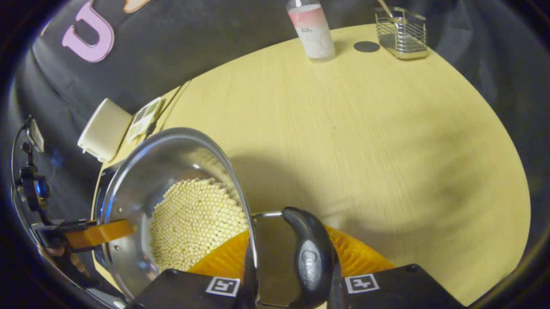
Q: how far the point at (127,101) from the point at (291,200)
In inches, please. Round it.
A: 29 inches
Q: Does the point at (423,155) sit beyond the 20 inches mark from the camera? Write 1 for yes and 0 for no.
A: 0
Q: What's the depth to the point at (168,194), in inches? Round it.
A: 9 inches
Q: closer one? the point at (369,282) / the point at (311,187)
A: The point at (369,282)
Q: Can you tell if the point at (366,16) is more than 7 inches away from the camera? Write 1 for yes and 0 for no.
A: 1
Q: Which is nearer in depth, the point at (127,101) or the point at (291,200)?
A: The point at (291,200)
